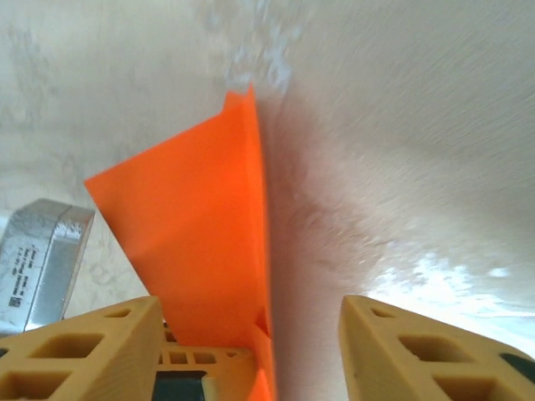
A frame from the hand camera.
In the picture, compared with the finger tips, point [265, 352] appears lower.
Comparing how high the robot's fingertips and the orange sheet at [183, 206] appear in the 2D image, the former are lower.
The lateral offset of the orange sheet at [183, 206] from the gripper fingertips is 0.031 m left.
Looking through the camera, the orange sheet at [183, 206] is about 0.154 m away.
